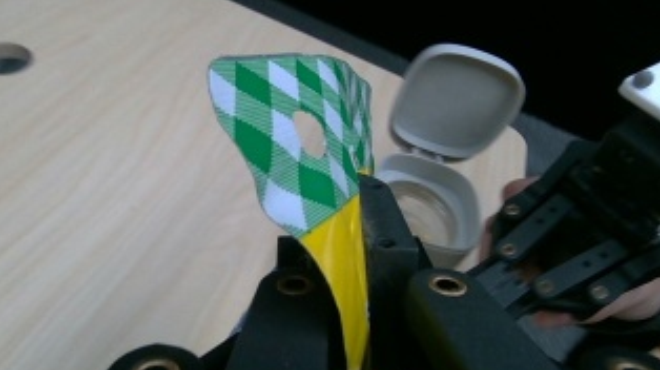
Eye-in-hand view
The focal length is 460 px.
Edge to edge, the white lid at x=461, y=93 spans 8 centimetres.
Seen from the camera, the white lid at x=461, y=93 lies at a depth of 30 centimetres.
